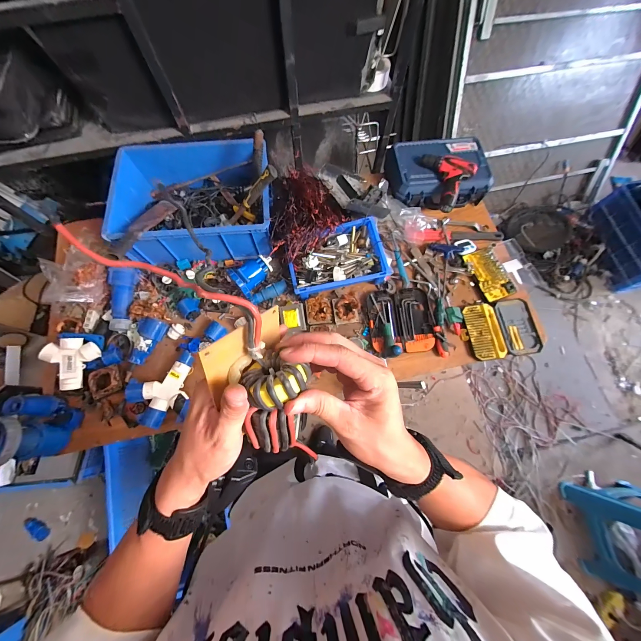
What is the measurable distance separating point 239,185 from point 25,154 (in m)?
0.647

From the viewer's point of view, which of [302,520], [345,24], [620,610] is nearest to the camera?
[302,520]

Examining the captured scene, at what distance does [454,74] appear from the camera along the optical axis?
55.01 inches

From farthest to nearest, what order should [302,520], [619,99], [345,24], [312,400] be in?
[619,99] > [345,24] > [302,520] > [312,400]

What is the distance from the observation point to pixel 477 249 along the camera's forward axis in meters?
0.978

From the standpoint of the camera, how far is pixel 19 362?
1.087 metres

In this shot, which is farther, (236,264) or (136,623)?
(236,264)

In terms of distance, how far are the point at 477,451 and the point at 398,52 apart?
1.796 meters

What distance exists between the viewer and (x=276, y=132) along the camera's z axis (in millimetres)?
1222

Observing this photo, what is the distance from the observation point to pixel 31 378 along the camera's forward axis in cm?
109.0

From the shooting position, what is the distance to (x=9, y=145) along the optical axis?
0.800m

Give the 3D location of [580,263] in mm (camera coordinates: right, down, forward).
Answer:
(1800, -395, 1866)

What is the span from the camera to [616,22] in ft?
4.707

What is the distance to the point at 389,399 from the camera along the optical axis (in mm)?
209

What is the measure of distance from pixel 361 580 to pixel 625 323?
2.692 metres

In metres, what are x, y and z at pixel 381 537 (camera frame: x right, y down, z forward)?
(0.068, 0.245, 0.305)

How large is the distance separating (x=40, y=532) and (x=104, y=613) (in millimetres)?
1699

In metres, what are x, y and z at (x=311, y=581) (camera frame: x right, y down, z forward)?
(-0.009, 0.261, 0.269)

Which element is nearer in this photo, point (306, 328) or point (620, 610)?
point (306, 328)

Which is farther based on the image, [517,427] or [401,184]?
[517,427]

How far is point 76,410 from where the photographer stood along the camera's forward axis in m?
0.774

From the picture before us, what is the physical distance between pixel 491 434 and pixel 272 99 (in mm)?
1900

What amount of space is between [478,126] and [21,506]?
312.6cm
